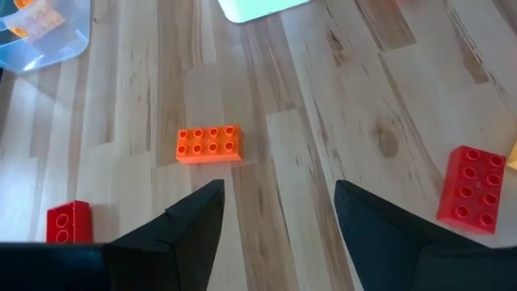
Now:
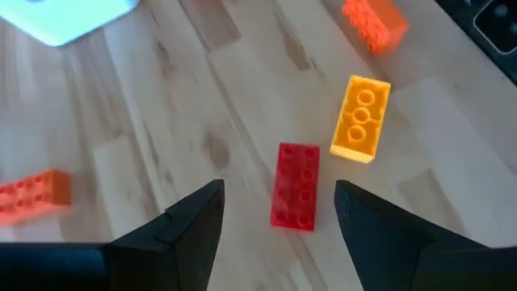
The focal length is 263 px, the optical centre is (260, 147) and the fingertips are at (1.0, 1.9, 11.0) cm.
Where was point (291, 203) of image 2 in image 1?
[474, 203]
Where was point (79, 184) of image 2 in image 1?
[251, 144]
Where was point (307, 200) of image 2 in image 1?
[492, 204]
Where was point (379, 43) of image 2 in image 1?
out of view
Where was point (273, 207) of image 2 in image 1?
[447, 202]
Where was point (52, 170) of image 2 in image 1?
[237, 126]
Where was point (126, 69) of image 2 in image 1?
[300, 52]
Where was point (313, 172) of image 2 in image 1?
[500, 179]
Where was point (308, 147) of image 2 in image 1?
[496, 155]
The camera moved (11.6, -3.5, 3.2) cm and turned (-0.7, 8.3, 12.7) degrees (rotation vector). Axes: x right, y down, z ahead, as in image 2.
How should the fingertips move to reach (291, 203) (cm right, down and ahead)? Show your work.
Same point in image 1: (474, 203)
Lens distortion: small
Without the rotation = (474, 203) rotated by (0.7, -8.3, -12.7) degrees = (423, 155)
Disparity in x = 423 - 291 = 132 px
Pixels from centre = 423 - 260 = 163 px
Depth = (focal length * move right - pixels from centre * move ahead) / disparity = (263 * 11.6 - 163 * 3.2) / 132 = (3050.8 - 521.6) / 132 = 2529.2 / 132 = 19.2 cm
Right of the camera = (x - centre x) * depth / focal length = (291 - 260) * 19.2 / 263 = 2.3 cm
Down from the camera = (y - centre y) * depth / focal length = (203 - 147) * 19.2 / 263 = 4.1 cm
From the fingertips = (right, down, depth) - fingertips = (2.3, 4.1, 19.2) - (1.0, 1.9, 11.0) = (1.3, 2.2, 8.2) cm
Between the fingers? no
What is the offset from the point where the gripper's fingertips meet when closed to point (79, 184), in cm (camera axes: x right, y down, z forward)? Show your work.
Same point in image 1: (251, 144)
Lens distortion: small
Without the rotation = (251, 144) rotated by (0.7, -8.3, -12.7) degrees = (212, 147)
Disparity in x = 212 - 79 = 133 px
Pixels from centre = 212 - 260 = -48 px
Depth = (focal length * move right - pixels from centre * move ahead) / disparity = (263 * 11.6 - (-48) * 3.2) / 133 = (3050.8 - (-153.6)) / 133 = 3204.4 / 133 = 24.1 cm
Right of the camera: about -16.8 cm
Down from the camera: about 3.4 cm
From the fingertips = (right, down, depth) - fingertips = (-16.8, 3.4, 24.1) - (1.0, 1.9, 11.0) = (-17.8, 1.5, 13.1) cm
Between the fingers? no
